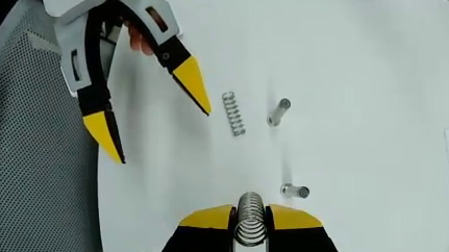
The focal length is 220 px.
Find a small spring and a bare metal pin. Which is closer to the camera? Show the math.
Small spring: pixel (230, 104), depth ≈ 27.1 cm
Bare metal pin: pixel (274, 117), depth ≈ 24.4 cm
Comparison: 24.4 < 27.1
Closer to the camera: bare metal pin
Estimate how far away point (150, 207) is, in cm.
22.3
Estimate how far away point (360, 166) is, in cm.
25.7
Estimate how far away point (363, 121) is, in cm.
27.8
